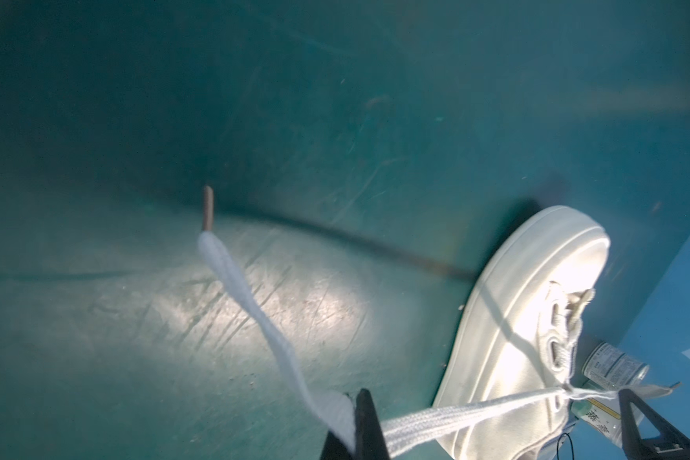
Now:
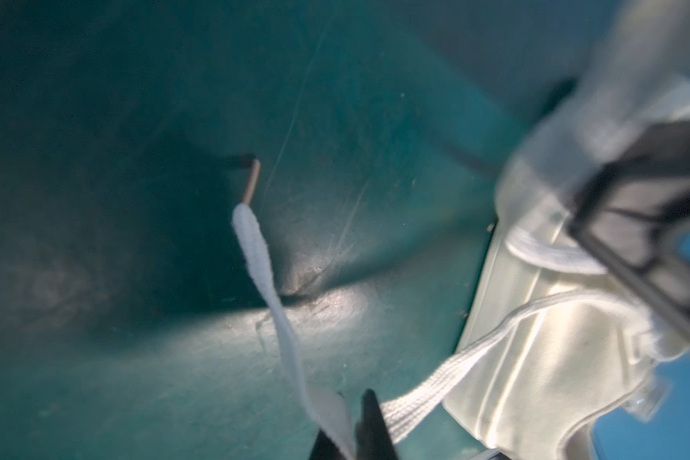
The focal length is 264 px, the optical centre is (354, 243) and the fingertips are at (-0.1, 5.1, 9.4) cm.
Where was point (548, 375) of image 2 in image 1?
[500, 417]
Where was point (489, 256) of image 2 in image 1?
[461, 326]
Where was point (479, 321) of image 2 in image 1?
[454, 372]
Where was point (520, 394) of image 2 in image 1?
[481, 429]
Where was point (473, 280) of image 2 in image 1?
[449, 342]
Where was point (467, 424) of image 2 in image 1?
[446, 448]
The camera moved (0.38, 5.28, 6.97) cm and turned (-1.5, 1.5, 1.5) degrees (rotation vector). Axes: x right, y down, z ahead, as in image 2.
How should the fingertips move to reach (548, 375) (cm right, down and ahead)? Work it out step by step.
In image 1: (500, 417)
Lens distortion: small
With the camera's turn undone = (500, 417) rotated by (1.5, -1.5, -1.5) degrees = (493, 401)
Parallax in x = 493 - 548 = -55 px
Pixels from centre = 493 - 354 = 139 px
Depth = (focal length * move right - pixels from centre * move ahead) / parallax = (264 * 0.38 - 139 * 6.97) / (-55) = (100.32 - 968.83) / (-55) = -868.51 / (-55) = 15.8 cm
Right of the camera: about 11.7 cm
Down from the camera: about 7.3 cm
From the fingertips = (right, down, depth) - fingertips = (11.7, 7.3, 15.8) - (-0.1, 5.1, 9.4) = (11.8, 2.2, 6.4) cm
Would the fingertips close on that exact spot? no
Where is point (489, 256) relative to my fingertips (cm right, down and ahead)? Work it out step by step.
In image 1: (461, 326)
Lens distortion: small, but non-square pixels can throw off triangulation
Depth by eye: about 17.0 cm
Right of the camera = (x - centre x) * depth / focal length = (489 - 354) * 17.0 / 264 = 8.7 cm
Down from the camera = (y - centre y) * depth / focal length = (256 - 243) * 17.0 / 264 = 0.8 cm
From the fingertips = (right, down, depth) - fingertips = (8.7, 0.8, 17.0) - (-0.1, 5.1, 9.4) = (8.8, -4.3, 7.6) cm
Would the fingertips close on that exact spot? no
